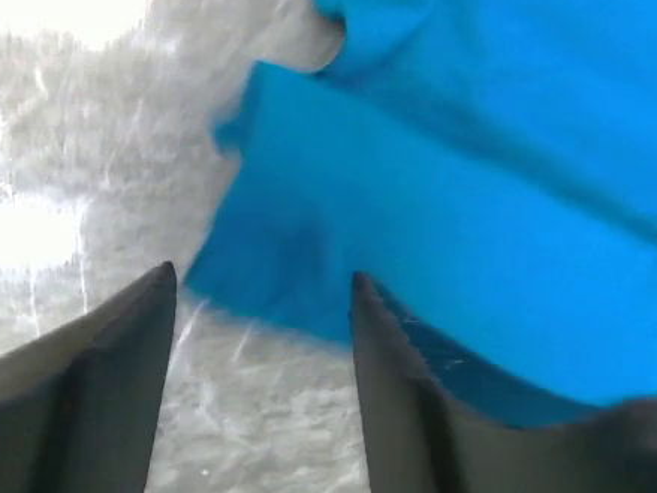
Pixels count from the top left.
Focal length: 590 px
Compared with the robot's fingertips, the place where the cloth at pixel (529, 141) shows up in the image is higher.
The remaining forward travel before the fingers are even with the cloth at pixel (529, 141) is 13 cm.
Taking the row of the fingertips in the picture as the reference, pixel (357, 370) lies below it.
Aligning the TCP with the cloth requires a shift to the right.
